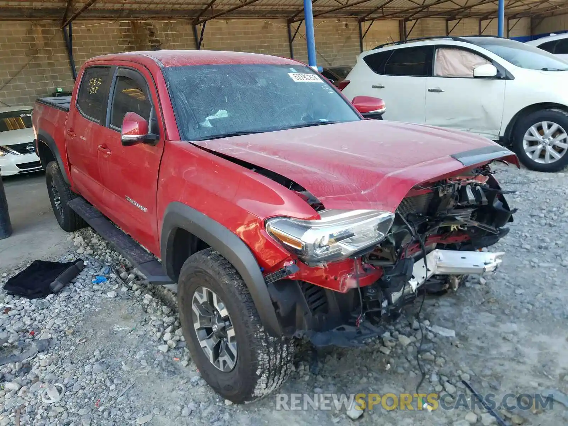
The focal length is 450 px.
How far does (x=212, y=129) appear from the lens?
2814mm

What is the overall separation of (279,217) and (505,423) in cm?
150

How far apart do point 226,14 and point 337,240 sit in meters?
15.7

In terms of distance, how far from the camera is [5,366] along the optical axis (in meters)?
2.85

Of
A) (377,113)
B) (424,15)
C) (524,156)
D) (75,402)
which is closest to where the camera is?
(75,402)

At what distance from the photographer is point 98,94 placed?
3.79 m

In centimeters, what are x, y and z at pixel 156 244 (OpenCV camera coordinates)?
(-84, 21, 294)

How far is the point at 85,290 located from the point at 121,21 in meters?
13.3

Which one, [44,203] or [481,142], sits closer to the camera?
[481,142]

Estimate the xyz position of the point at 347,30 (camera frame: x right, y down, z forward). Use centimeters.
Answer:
(296, -847, 2072)

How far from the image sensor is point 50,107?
4938 mm

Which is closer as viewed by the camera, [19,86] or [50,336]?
[50,336]

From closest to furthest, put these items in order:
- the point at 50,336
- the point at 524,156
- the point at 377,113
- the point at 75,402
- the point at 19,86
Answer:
the point at 75,402 → the point at 50,336 → the point at 377,113 → the point at 524,156 → the point at 19,86

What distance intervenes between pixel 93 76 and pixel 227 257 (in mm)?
2774

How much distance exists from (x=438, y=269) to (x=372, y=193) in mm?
688

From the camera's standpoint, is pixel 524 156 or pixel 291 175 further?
pixel 524 156

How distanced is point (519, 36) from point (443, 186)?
3254 cm

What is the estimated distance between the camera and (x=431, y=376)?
2527 mm

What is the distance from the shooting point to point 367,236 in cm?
198

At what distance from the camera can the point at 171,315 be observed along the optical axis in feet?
11.0

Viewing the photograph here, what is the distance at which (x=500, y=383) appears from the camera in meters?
2.44

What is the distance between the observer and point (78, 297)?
3.69 m

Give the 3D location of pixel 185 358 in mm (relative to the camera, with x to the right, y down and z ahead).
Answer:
(-626, 925, 2842)
